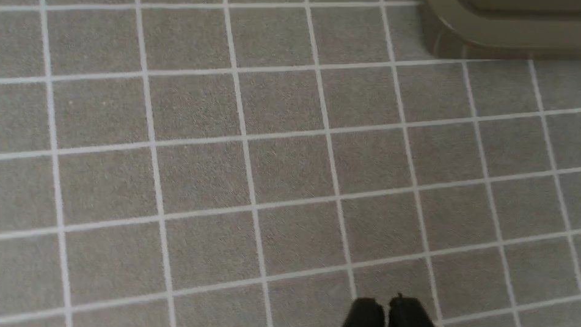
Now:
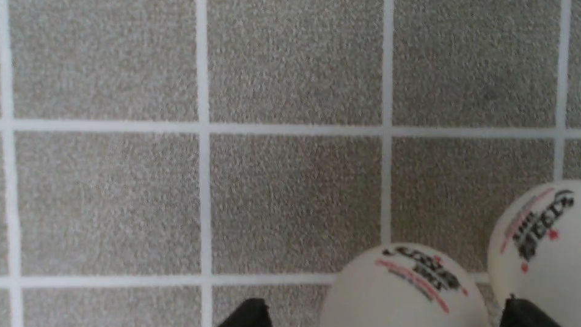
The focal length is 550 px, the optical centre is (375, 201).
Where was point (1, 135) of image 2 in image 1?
out of view
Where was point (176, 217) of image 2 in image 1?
out of view
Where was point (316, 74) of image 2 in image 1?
out of view
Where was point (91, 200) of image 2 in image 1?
out of view
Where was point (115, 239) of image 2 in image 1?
out of view
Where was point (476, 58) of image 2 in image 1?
out of view
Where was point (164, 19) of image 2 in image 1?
out of view
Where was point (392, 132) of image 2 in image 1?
out of view
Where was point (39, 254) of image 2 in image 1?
out of view
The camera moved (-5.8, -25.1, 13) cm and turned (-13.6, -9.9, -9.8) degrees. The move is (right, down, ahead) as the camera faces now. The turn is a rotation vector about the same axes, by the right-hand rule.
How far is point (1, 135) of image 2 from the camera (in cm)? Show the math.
Same point in image 1: out of view, so can't triangulate
Depth by eye ≈ 14.1 cm
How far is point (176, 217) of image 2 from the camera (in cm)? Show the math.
Same point in image 1: out of view, so can't triangulate
Depth by eye ≈ 14.6 cm
